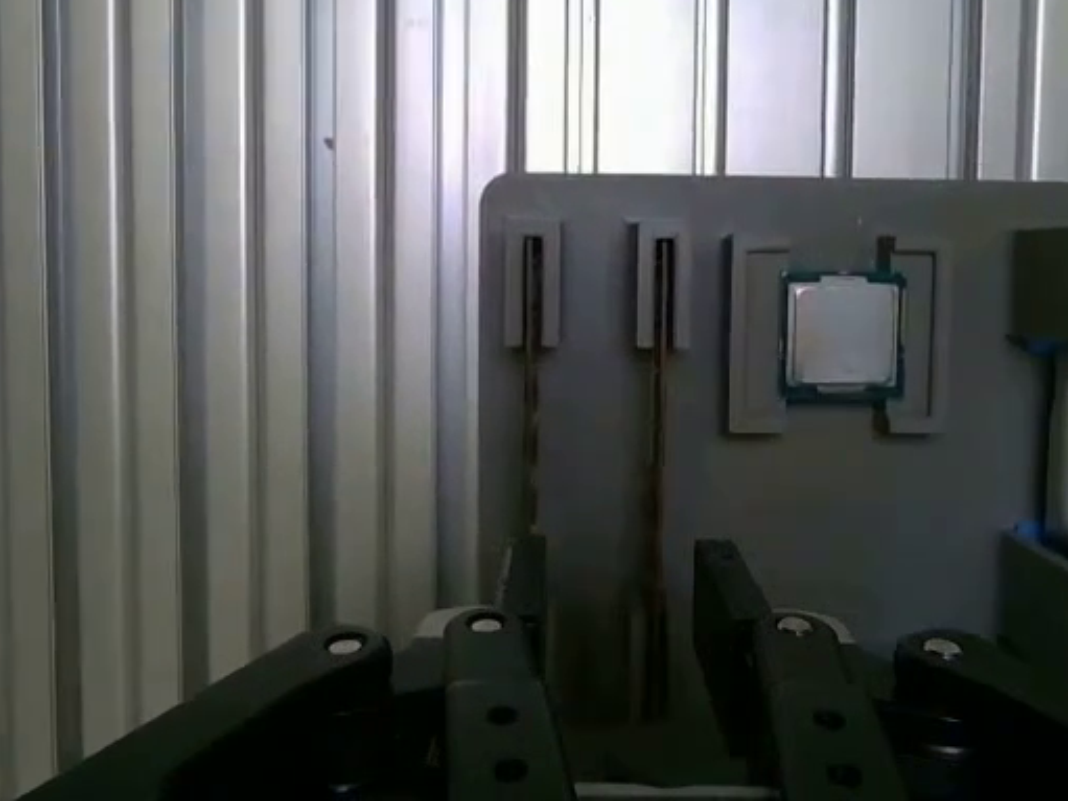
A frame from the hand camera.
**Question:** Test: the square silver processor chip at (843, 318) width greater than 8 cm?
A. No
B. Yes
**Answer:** A.

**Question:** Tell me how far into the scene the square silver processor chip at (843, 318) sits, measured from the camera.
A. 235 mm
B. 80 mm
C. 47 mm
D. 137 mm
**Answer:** A.

